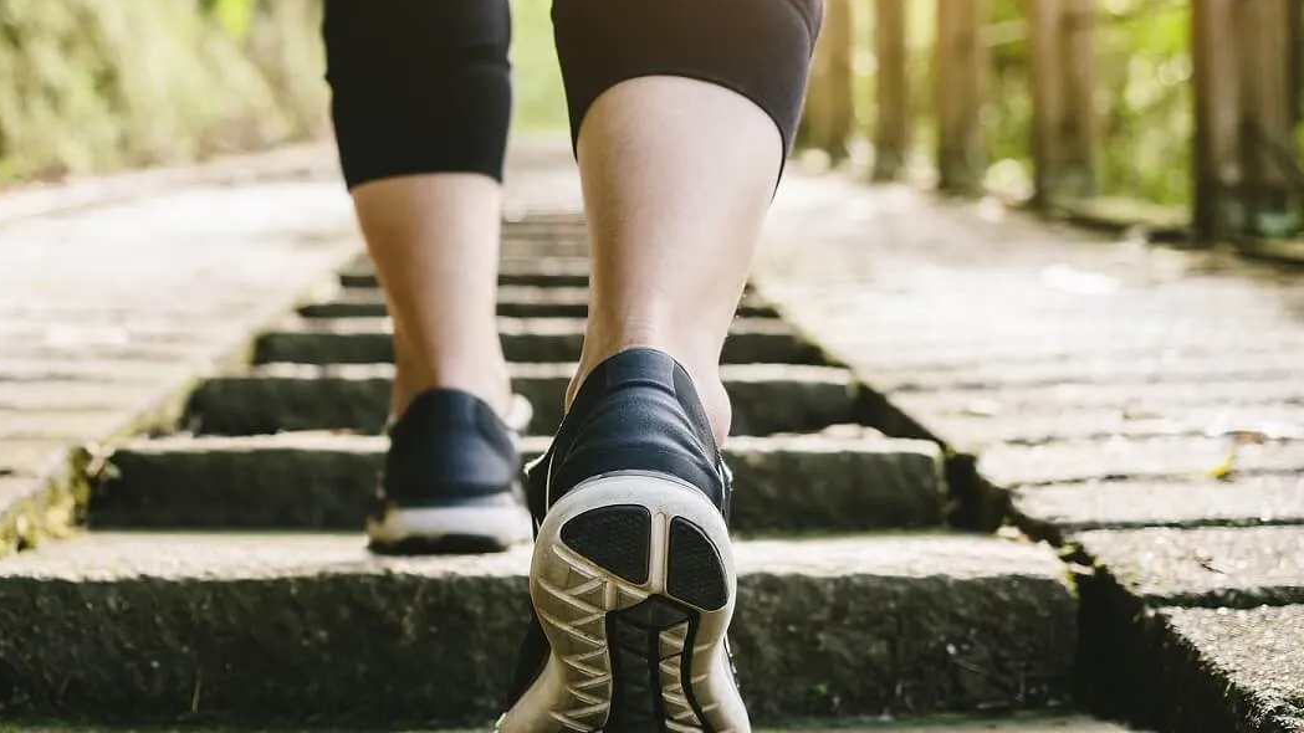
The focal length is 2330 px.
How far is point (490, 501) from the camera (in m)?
1.28
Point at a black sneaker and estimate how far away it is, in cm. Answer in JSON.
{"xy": [449, 480], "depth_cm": 127.1}
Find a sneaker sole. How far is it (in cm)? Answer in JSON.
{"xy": [451, 528], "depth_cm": 127.3}
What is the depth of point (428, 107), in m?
1.28
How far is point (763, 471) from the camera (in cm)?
149.0
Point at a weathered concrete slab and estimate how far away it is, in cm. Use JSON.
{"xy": [357, 462], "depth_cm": 150.8}
